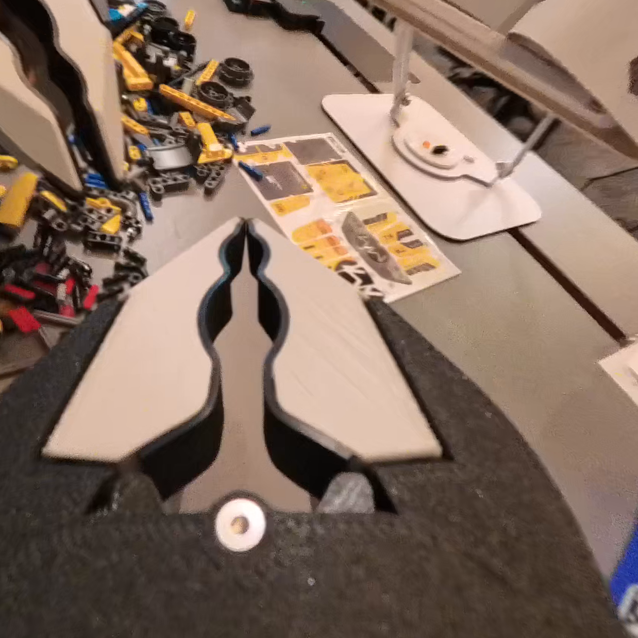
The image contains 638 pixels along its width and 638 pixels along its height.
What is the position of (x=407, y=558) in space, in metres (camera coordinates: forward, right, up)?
(0.056, 0.009, -0.027)

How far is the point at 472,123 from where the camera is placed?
1.784ft

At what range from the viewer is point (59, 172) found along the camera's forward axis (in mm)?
116

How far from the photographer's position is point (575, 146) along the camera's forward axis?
8.777 feet

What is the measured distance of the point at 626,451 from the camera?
0.322 m

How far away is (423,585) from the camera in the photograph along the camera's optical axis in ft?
0.178

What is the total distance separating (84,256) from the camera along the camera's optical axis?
0.232m

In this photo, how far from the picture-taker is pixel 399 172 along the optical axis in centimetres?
41.0

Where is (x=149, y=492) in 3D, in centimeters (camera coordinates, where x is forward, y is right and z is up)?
(5.9, -2.5, -2.4)

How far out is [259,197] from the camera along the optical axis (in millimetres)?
321

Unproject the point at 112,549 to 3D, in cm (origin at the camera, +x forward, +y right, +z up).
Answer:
(5.1, -2.5, -2.7)

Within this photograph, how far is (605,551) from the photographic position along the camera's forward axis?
27.3cm

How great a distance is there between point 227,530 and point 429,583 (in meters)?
0.024
